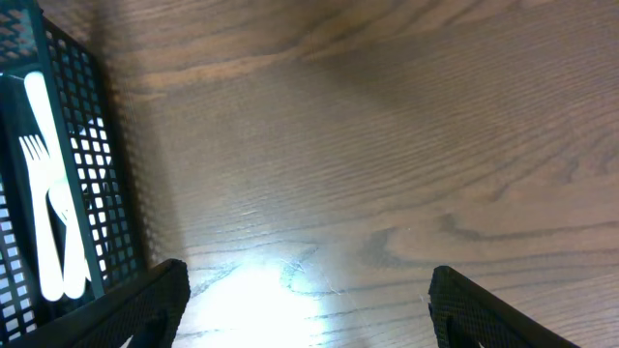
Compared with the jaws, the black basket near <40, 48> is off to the left.
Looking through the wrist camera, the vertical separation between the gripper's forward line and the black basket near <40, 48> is 5.9 centimetres up.
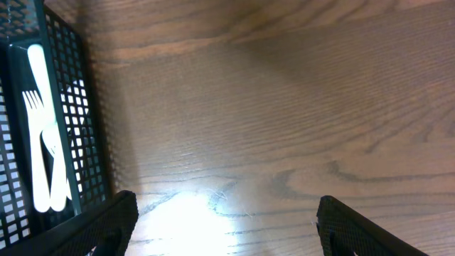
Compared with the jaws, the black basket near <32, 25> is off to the left.
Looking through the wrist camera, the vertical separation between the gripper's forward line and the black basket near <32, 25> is 6.7 centimetres up.
